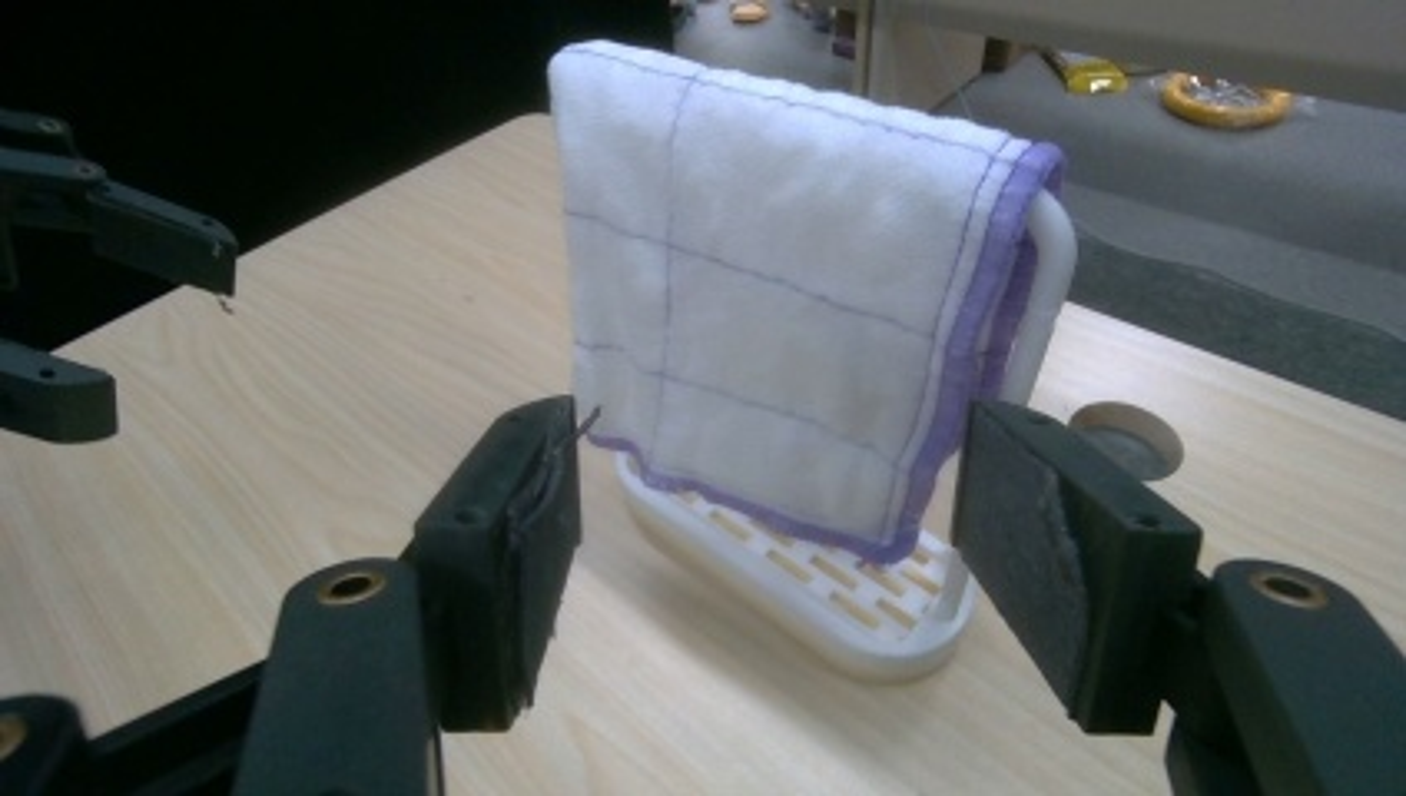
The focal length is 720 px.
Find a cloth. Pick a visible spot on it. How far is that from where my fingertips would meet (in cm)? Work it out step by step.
Where the fingertips would meet: pixel (757, 453), depth ≈ 11.2 cm
Cloth: pixel (804, 253), depth ≈ 17.6 cm
Forward = object depth - fingertip depth = 17.6 - 11.2 = 6.4 cm
Right of the fingertips ≈ 1.6 cm
Down from the fingertips ≈ -4.4 cm
Total distance = sqrt(forward^2 + right^2 + down^2) = sqrt(6.4^2 + 1.6^2 + (-4.4)^2) = 7.9 cm
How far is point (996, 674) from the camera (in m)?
0.27
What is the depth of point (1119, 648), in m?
0.07
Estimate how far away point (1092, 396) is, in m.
0.36
